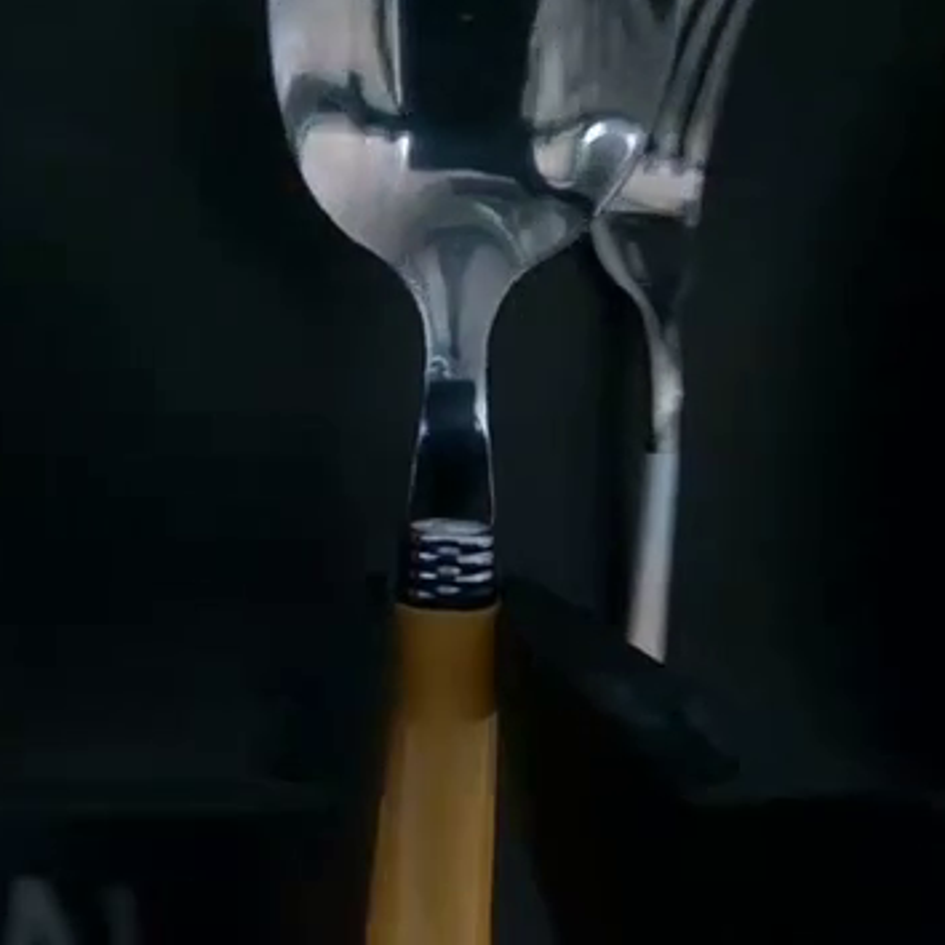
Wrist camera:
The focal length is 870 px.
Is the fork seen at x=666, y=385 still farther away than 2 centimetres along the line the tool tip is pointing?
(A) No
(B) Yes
B
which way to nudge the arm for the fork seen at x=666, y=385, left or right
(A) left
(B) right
B
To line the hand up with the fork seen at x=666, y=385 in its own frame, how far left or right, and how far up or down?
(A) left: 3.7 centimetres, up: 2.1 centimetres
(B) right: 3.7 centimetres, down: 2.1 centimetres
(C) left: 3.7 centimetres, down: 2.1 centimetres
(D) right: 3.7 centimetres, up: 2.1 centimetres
D
